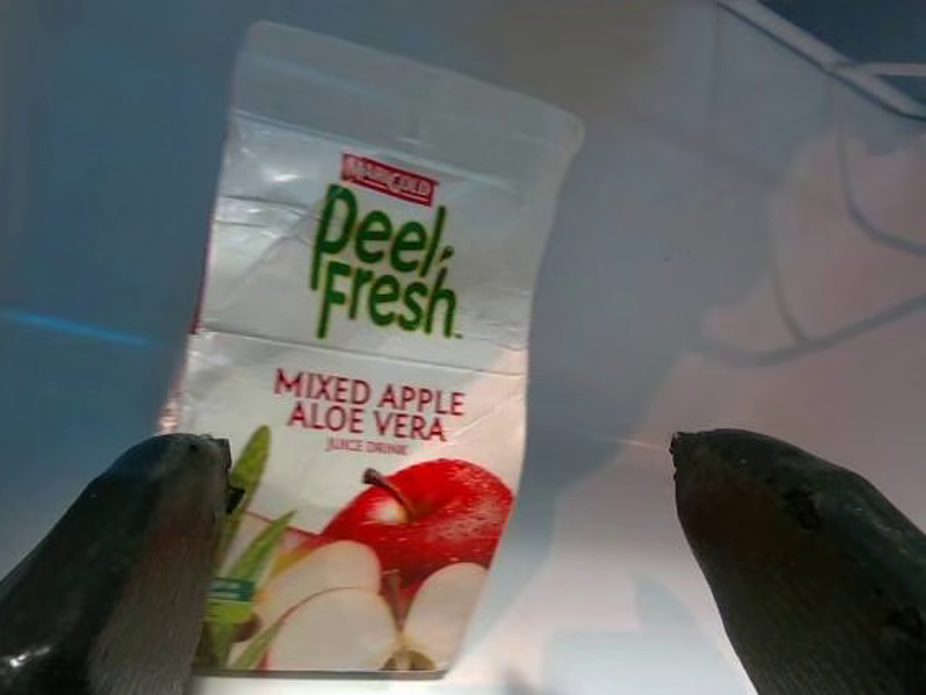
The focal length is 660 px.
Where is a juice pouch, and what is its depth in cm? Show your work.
Position in the image: (386, 195)
Edge pixels: (304, 671), (416, 65)
Size in the image = √((416 - 304)² + (671 - 65)²) = 616 px
Physical size ≈ 10.9 cm
Distance = focal length · physical size / size in the image = 660 · 10.9 / 616 = 11.7 cm
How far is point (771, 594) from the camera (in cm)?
7.7
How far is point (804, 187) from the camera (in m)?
0.264
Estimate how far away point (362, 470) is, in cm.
11.7
